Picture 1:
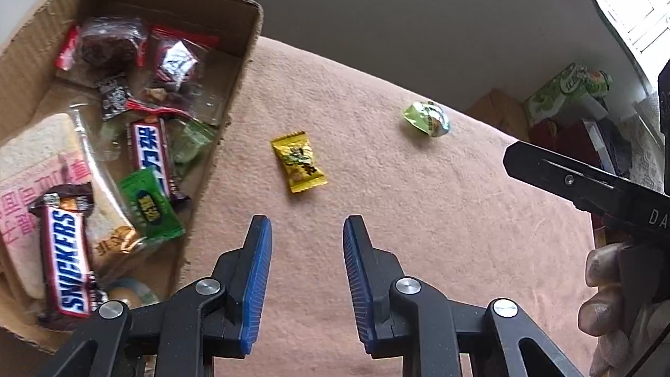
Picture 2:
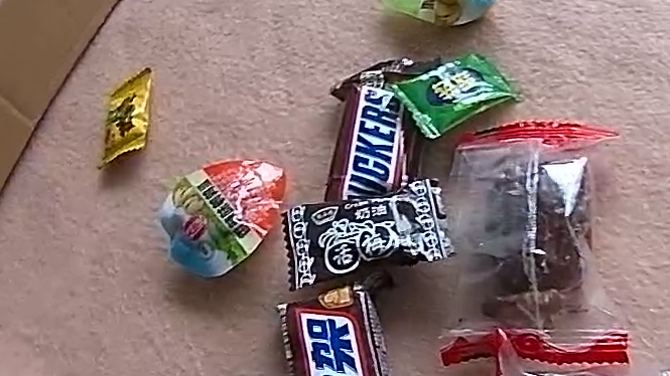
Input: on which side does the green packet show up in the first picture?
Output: left
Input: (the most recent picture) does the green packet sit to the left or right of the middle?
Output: right
